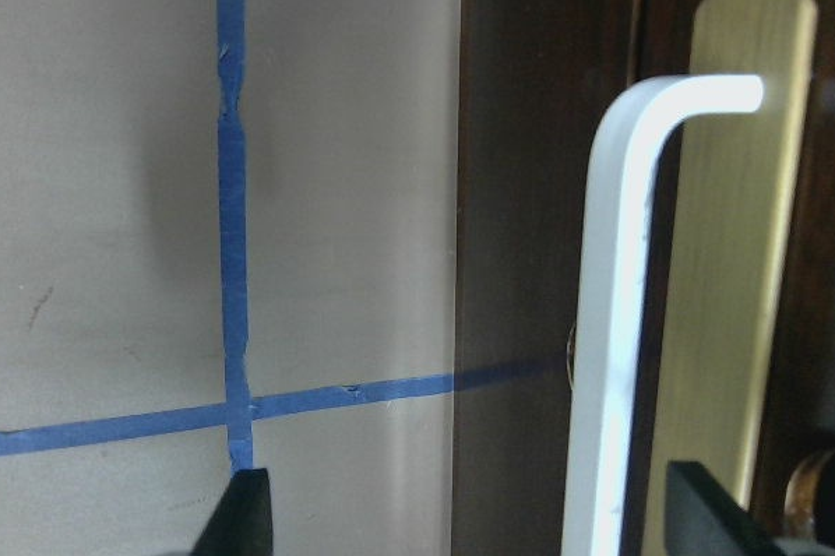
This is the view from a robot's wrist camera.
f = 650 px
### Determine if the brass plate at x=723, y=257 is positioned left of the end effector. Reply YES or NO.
NO

